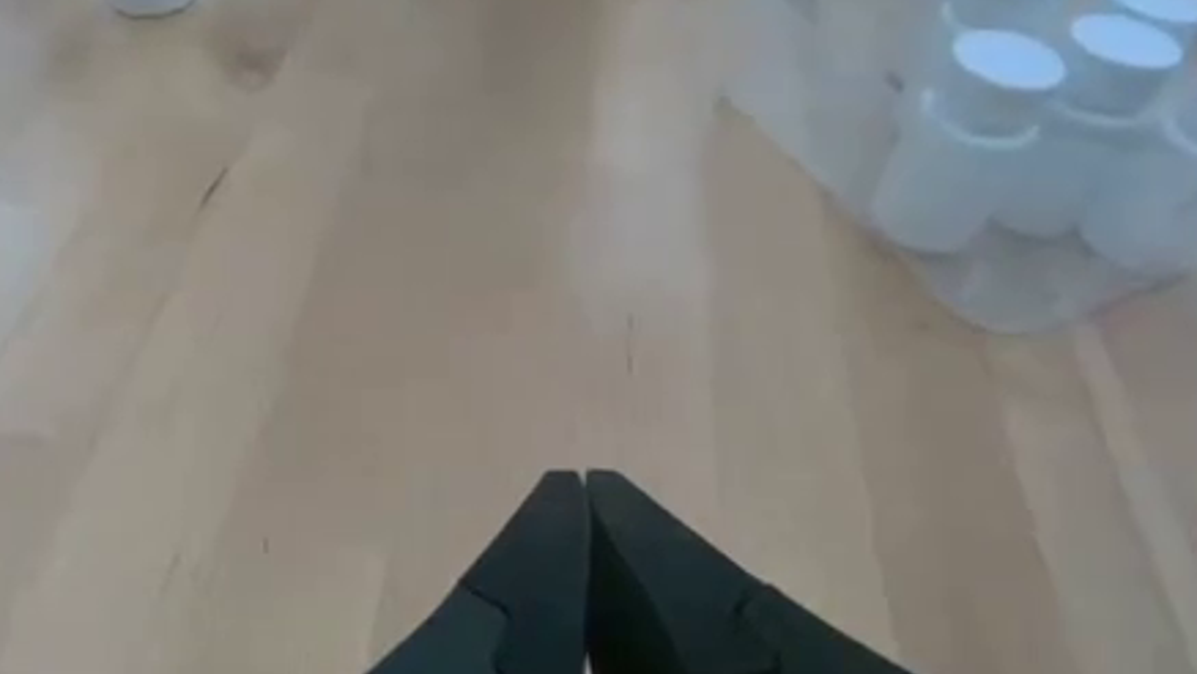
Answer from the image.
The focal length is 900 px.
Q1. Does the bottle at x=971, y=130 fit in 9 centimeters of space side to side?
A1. Yes.

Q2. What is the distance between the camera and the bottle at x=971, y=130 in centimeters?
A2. 30.0 centimeters.

